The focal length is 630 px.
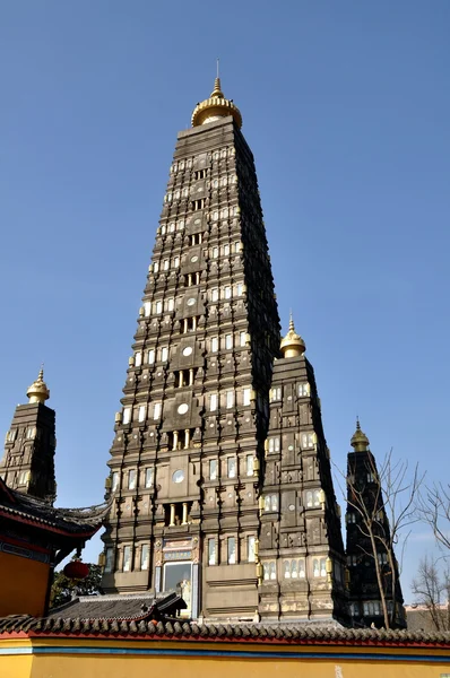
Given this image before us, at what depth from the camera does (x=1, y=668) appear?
1500 centimetres

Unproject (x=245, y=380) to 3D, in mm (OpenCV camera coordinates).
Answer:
(1522, 3003, 45812)

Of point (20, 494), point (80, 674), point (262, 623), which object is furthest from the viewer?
point (262, 623)

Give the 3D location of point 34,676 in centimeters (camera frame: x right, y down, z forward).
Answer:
(-439, 778, 1452)

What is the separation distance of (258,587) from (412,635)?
70.7 ft

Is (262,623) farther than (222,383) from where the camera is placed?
No

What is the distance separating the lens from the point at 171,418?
1836 inches

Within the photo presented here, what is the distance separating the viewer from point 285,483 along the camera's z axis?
3959 centimetres

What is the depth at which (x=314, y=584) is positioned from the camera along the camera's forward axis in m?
35.8

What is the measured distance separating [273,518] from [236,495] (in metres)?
3.67

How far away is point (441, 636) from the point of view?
17078 millimetres

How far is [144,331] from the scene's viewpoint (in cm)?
5228

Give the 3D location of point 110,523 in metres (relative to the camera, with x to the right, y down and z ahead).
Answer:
(-7.95, 12.80, 43.59)

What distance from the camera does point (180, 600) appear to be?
96.3ft

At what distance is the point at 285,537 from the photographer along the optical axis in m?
37.8

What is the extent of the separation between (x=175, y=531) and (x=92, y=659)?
26907 mm

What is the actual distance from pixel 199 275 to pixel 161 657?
40.6 metres

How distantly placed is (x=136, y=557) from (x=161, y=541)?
1.99 metres

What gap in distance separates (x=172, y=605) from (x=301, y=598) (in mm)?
10060

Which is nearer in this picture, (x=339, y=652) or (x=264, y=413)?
(x=339, y=652)

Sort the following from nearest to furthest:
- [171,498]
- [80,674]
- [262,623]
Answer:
1. [80,674]
2. [262,623]
3. [171,498]

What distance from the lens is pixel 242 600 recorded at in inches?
1494

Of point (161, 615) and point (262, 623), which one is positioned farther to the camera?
point (262, 623)
